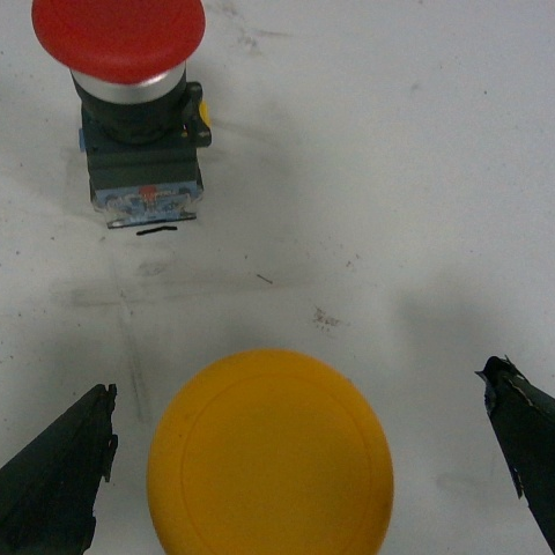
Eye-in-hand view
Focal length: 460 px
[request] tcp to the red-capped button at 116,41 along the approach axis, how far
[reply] Around 3.7 centimetres
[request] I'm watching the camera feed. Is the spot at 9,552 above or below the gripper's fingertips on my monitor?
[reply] Below
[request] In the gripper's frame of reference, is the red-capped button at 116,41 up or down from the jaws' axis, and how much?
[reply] Up: 6.6 centimetres
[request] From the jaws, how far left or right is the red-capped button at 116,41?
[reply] Left: 3.6 centimetres
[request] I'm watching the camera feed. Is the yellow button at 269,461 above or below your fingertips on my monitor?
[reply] Below
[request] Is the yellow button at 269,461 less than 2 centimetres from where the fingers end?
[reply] No
